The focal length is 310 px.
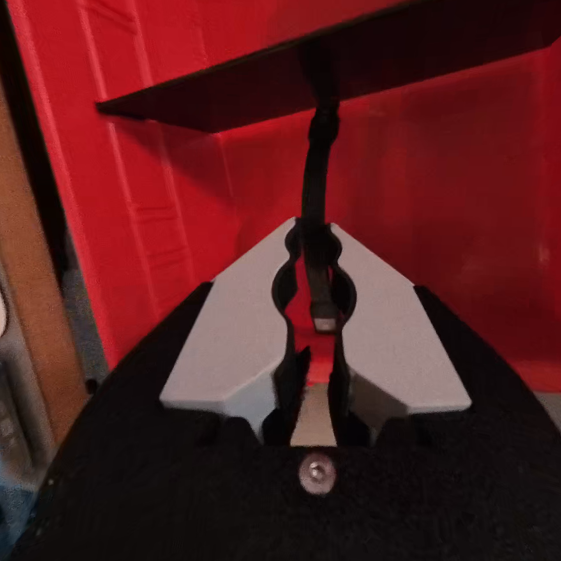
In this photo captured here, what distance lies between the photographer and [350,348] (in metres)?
0.075

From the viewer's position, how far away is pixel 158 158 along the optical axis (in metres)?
0.166

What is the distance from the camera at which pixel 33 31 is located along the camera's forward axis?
0.123 meters

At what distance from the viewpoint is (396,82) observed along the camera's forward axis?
0.479 feet

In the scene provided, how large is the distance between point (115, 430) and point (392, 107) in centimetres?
18.2

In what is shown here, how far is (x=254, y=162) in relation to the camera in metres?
0.201

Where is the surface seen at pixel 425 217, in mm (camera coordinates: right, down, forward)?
(84, -37, 169)

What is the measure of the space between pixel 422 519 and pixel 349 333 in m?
0.039

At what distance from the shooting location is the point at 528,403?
6.1cm

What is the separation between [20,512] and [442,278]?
2.849 metres

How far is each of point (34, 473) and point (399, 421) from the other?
0.340 m

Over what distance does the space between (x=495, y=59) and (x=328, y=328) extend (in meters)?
0.151

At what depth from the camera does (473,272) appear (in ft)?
0.545

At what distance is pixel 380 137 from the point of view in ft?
0.550

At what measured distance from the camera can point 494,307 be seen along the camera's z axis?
6.53 inches

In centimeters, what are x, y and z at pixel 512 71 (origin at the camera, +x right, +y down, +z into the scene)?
(11.6, -10.4, 13.5)

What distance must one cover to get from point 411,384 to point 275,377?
0.030 metres

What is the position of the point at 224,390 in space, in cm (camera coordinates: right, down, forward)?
(-1.1, 2.3, 6.9)
